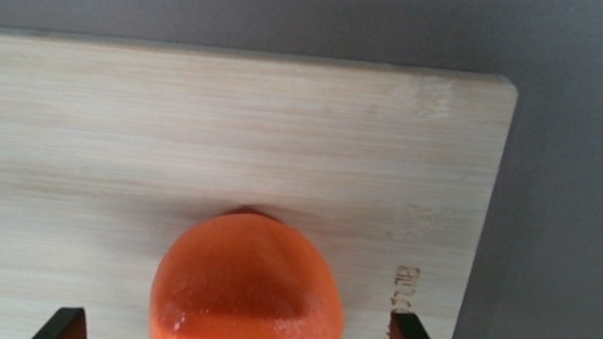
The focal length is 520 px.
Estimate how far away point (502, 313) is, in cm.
24.7
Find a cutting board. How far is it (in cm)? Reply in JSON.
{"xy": [47, 162], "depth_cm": 21.5}
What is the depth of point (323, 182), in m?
0.212
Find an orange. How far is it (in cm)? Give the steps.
Position in the image: (245, 302)
Edge pixels: (149, 315), (342, 315)
Size in the image = 342 - 149 = 193 px
True size ≈ 7.0 cm
Depth = focal length · true size / size in the image = 520 · 7.0 / 193 = 18.9 cm
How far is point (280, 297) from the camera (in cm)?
17.5
